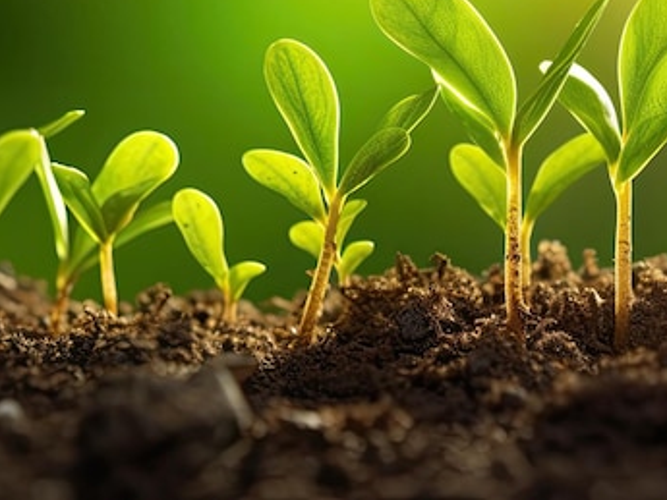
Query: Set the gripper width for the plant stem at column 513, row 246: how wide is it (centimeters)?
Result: 0.2 cm.
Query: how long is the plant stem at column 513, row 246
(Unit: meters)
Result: 0.030 m.
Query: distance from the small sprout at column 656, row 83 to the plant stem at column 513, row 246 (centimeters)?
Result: 3.4 cm.
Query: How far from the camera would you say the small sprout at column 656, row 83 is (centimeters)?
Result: 26.9 cm.
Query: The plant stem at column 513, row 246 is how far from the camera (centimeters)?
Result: 26.6 cm.
